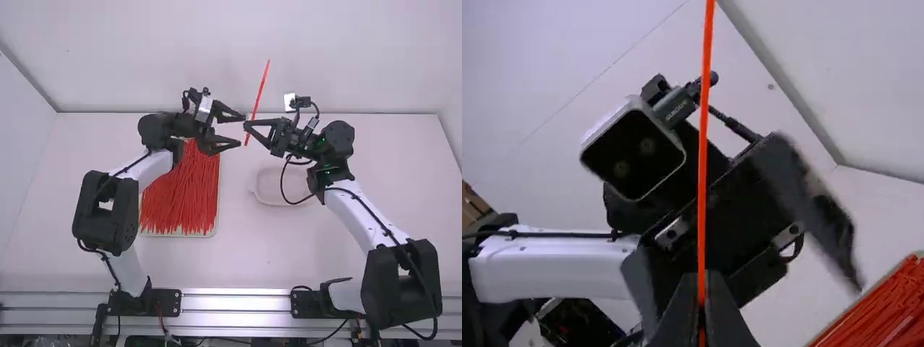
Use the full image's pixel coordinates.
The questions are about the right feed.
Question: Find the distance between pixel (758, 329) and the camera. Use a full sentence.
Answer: From the viewpoint of this photo, pixel (758, 329) is 61.3 cm away.

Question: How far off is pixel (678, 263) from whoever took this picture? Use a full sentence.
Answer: Pixel (678, 263) has a depth from the camera of 17.2 cm.

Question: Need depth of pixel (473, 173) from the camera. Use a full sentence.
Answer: The camera sees pixel (473, 173) at a depth of 78.3 cm.

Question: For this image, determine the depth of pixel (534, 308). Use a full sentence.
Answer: From the lens, pixel (534, 308) is about 35.6 cm away.

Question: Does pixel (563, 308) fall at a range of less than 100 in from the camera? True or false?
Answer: true

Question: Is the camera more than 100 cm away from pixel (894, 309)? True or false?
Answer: false

